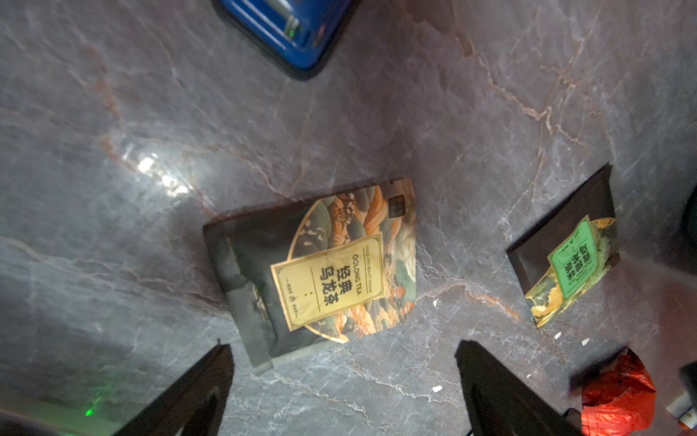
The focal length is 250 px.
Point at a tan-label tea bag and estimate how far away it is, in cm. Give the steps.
Position in the image: (321, 267)
Edge pixels: (226, 298), (414, 252)
Size in the image = sqrt((414 - 226)^2 + (298 - 252)^2) = 194 px
Real size: about 8.9 cm
Distance from the camera = focal length * real size / size in the image = 250 * 8.9 / 194 = 11.5 cm
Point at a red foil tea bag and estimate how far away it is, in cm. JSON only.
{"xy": [619, 396], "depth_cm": 22.2}
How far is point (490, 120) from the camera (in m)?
0.11
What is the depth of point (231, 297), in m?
0.10
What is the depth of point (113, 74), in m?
0.07
